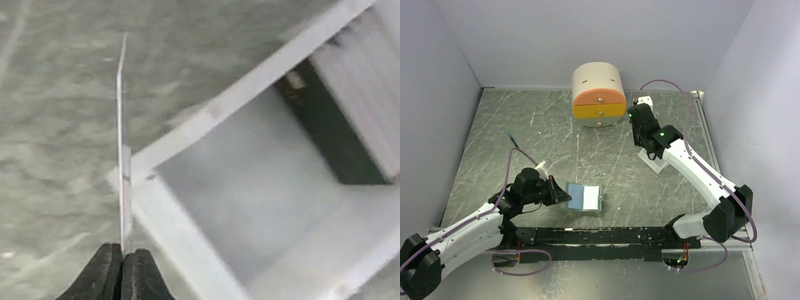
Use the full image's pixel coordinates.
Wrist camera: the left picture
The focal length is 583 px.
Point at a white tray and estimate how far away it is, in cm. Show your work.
Position in the image: (174, 229)
Edges: (251, 69), (394, 256)
Span in the image = sqrt((394 - 251)^2 + (256 - 69)^2) = 235 px
Actual span ≈ 12.1 cm
Distance from the camera = focal length * actual span / span in the image = 583 * 12.1 / 235 = 30.0 cm
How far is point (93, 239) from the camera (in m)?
0.346
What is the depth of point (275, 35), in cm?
36.2
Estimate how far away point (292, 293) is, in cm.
32.5
